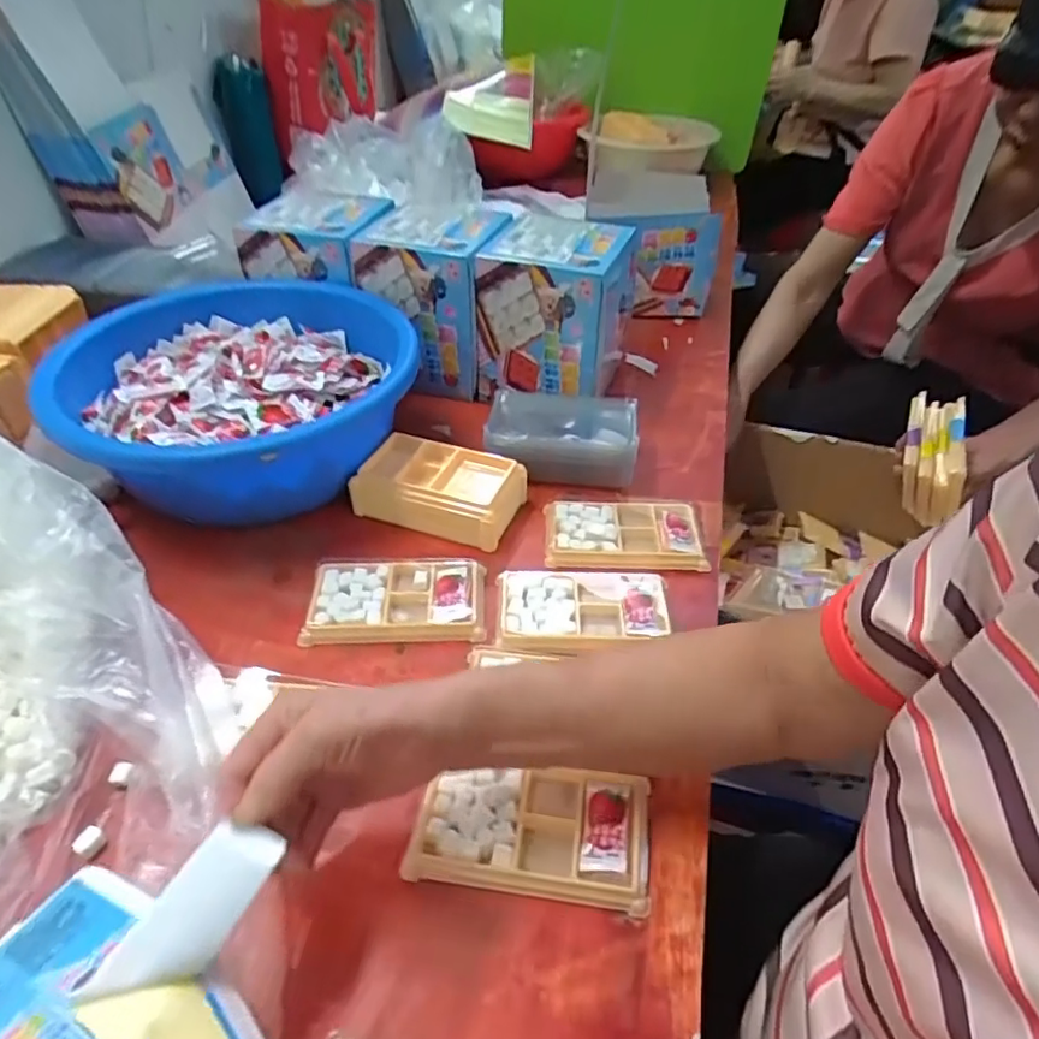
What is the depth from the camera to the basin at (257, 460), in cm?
65.3
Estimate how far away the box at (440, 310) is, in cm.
77.5
